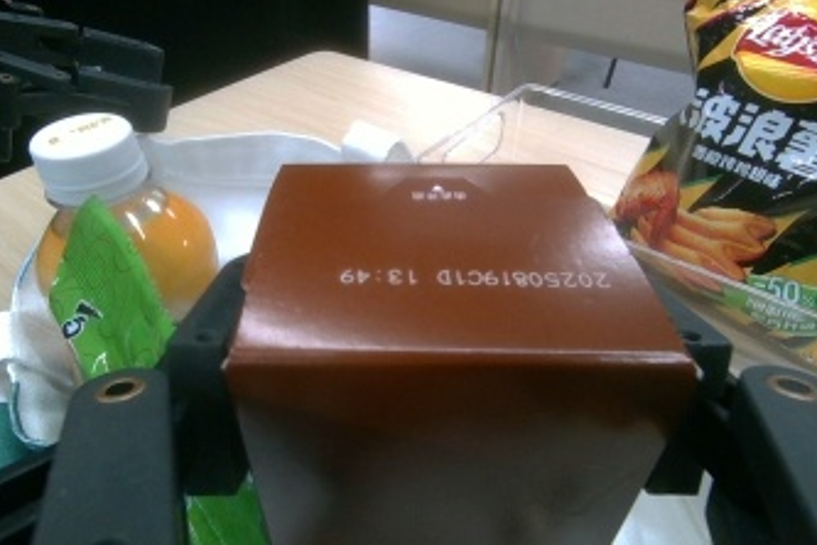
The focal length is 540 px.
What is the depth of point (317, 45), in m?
1.498
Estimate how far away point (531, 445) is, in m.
0.073
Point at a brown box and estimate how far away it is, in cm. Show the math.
Location: (457, 313)
Opposite edges: (229, 354), (688, 354)
Apparent size = 688 - 229 = 459 px
True size ≈ 5.6 cm
Depth = focal length · true size / apparent size = 540 · 5.6 / 459 = 6.6 cm
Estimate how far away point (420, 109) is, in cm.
54.8
